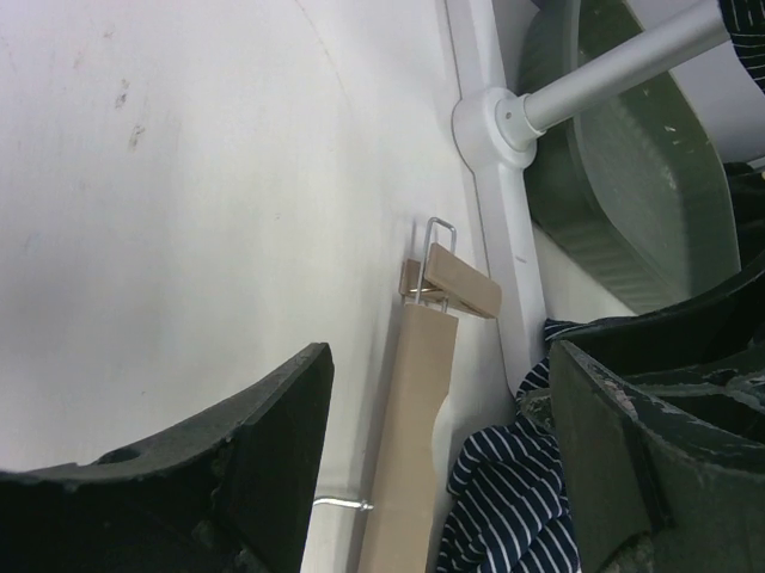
| the navy garment at pixel (508, 528) distance (gripper tips) (centimeters) | 12.0 |
